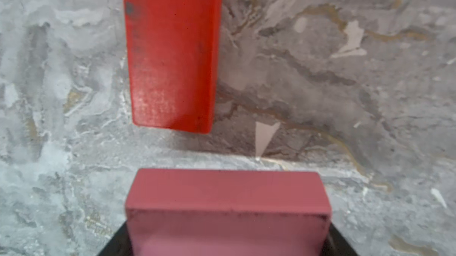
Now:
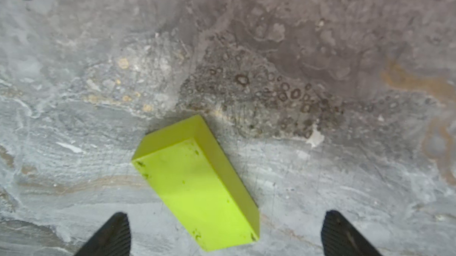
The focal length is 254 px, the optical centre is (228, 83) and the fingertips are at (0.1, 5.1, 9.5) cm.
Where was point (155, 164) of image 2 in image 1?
out of view
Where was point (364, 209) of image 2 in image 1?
out of view
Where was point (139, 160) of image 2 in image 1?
out of view
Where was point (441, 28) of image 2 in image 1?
[428, 221]
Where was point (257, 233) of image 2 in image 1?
out of view
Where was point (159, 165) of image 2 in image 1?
out of view
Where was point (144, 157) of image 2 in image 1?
out of view
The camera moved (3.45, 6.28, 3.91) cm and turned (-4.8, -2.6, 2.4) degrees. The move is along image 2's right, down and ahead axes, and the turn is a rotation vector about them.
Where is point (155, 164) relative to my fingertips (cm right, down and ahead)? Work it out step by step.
Match in image 1: out of view, so can't triangulate
Estimated depth ≈ 9.9 cm
Right of the camera ≈ -2.9 cm
Down from the camera ≈ 2.9 cm
Offset = (right, down, depth) − fingertips = (-2.9, 2.9, 9.9) − (0.1, 5.1, 9.5) = (-3.0, -2.2, 0.4) cm
Between the fingers? maybe
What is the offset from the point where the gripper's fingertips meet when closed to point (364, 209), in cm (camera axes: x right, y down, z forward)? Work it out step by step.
Match in image 1: out of view, so can't triangulate
Estimated depth ≈ 12.0 cm
Right of the camera ≈ 6.4 cm
Down from the camera ≈ 5.5 cm
Offset = (right, down, depth) − fingertips = (6.4, 5.5, 12.0) − (0.1, 5.1, 9.5) = (6.3, 0.4, 2.5) cm
Between the fingers? no
